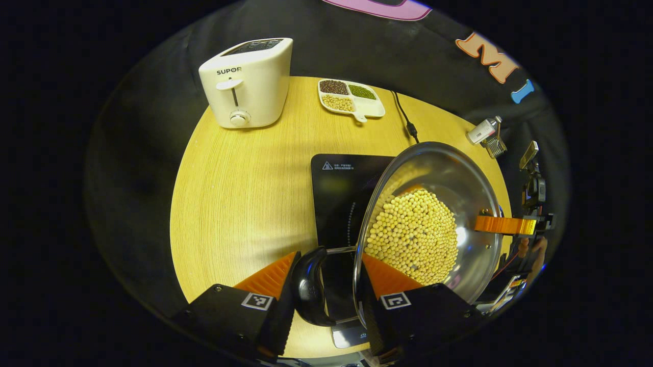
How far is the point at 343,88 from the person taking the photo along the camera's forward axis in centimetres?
33.4

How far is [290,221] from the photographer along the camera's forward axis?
21.1cm

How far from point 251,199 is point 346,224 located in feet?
0.44

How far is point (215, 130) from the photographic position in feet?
0.76

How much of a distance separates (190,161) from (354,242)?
0.960 feet

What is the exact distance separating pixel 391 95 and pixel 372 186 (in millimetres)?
390

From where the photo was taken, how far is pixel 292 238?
0.20m

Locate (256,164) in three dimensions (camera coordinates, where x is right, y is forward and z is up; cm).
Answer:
(-10.6, 22.9, 3.7)

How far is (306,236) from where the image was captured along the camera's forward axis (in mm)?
207

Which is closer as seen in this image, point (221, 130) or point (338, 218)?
point (338, 218)

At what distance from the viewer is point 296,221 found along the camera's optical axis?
212 millimetres

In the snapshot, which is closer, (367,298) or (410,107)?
(367,298)

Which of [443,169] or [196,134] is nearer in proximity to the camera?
[443,169]

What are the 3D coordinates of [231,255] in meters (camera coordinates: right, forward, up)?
(-0.128, 0.174, -0.105)

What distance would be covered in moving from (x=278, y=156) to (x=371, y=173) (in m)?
0.14

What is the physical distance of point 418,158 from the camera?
15.0 cm

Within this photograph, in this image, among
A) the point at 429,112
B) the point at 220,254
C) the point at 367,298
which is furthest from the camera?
the point at 429,112

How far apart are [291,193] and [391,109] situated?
0.35 meters

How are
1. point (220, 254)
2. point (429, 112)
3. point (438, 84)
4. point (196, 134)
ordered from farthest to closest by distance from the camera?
point (429, 112), point (438, 84), point (196, 134), point (220, 254)

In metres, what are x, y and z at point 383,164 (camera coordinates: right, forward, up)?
(0.082, 0.221, 0.035)

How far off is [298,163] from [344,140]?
0.328 ft

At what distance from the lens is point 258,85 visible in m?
0.16

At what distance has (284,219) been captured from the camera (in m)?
0.21
